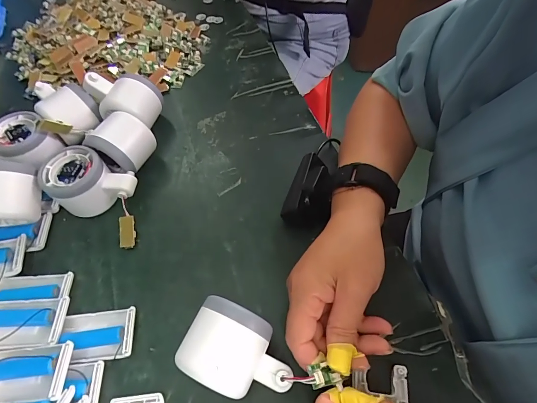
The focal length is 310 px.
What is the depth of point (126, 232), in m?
0.315
